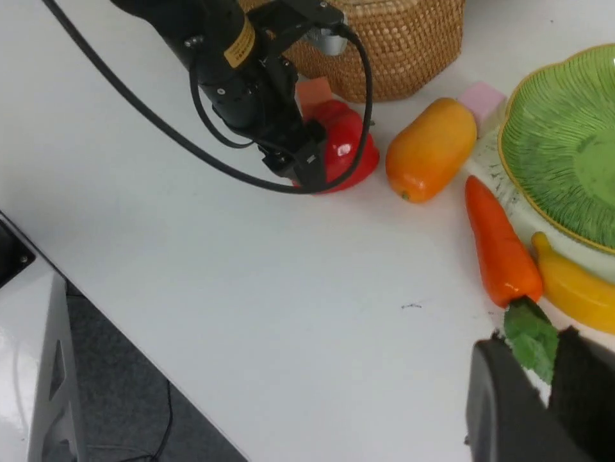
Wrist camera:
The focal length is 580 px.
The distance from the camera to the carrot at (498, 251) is 47.1 cm.
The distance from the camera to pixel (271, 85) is 44.3 cm.
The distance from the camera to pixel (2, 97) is 74.8 cm.
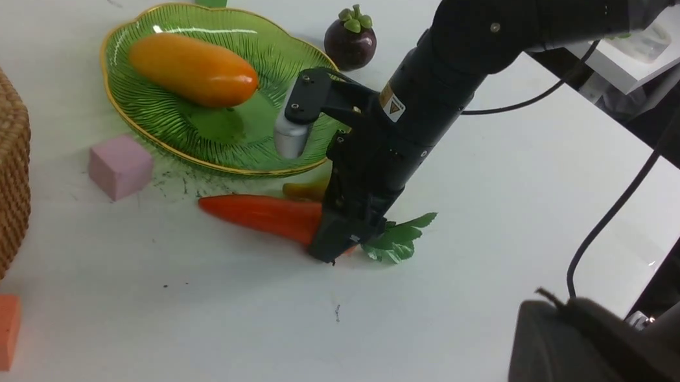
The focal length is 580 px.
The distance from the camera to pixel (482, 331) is 53.2 cm.
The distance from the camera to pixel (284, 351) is 45.0 cm.
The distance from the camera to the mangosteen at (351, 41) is 68.5 cm.
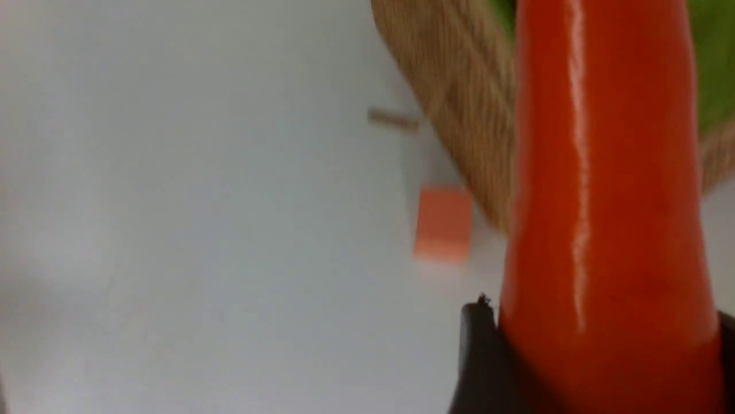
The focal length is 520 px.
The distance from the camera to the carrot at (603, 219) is 8.1 cm.
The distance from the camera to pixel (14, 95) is 43.0 cm.
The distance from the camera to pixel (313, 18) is 43.1 cm.
